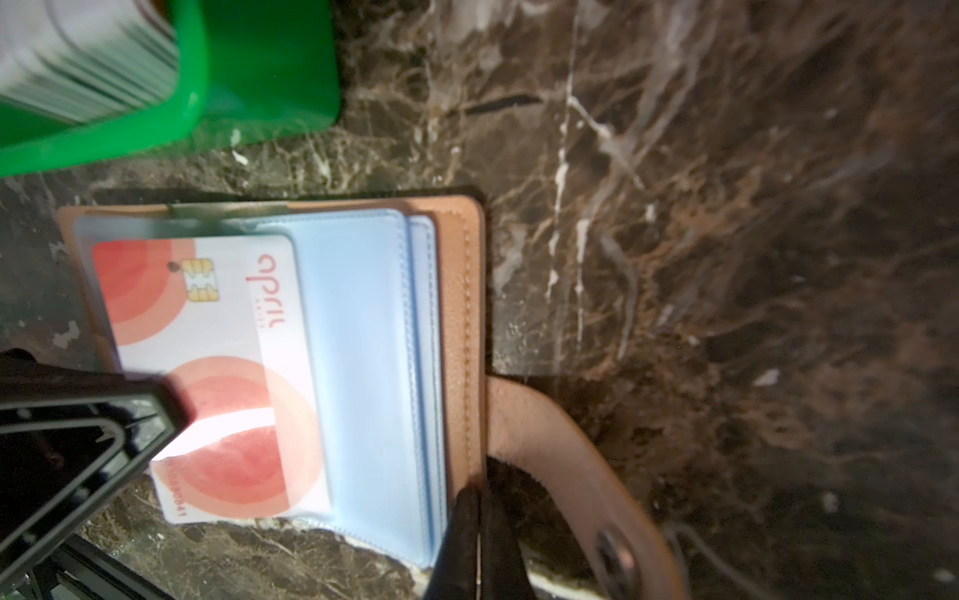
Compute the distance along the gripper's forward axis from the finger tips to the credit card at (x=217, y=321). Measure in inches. About 0.6 in.
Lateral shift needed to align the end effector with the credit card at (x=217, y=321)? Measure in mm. 69 mm to the left.
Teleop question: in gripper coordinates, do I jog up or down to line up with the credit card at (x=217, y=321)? Up.
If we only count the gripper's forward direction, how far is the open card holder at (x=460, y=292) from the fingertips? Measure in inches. About 0.4 in.
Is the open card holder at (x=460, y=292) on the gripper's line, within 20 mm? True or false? False.
